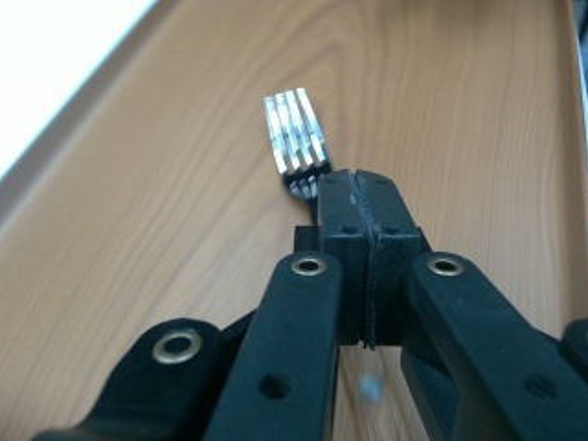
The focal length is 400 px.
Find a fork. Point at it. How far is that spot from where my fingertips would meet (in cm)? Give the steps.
Where the fingertips would meet: at (361, 227), depth ≈ 11.2 cm
Fork: at (296, 138), depth ≈ 18.6 cm
Forward = object depth - fingertip depth = 18.6 - 11.2 = 7.4 cm
Right of the fingertips ≈ -2.3 cm
Down from the fingertips ≈ -4.0 cm
Total distance = √(forward² + right² + down²) = √(7.4² + (-2.3)² + (-4.0)²) = 8.7 cm
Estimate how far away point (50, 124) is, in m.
0.22
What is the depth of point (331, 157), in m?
0.19
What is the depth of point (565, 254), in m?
0.14
